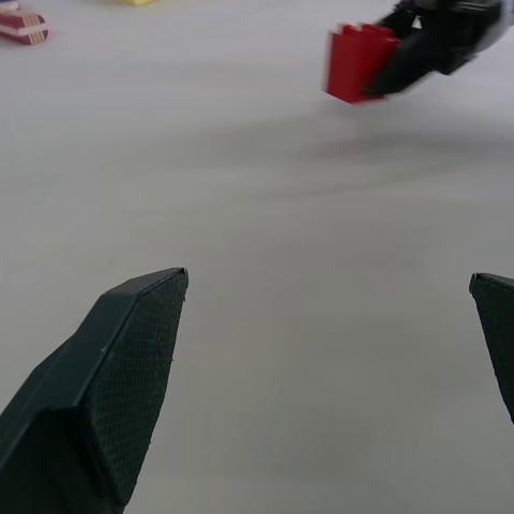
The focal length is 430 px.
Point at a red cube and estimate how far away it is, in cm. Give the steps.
Pixel: (357, 61)
Edges: (328, 49), (378, 70)
Size in the image = √((378 - 328)² + (70 - 49)²) = 54 px
Actual size ≈ 3.9 cm
Depth = focal length × actual size / size in the image = 430 × 3.9 / 54 = 31.1 cm
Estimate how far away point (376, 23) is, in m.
0.303
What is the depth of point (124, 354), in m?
0.067
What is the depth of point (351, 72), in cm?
29.0
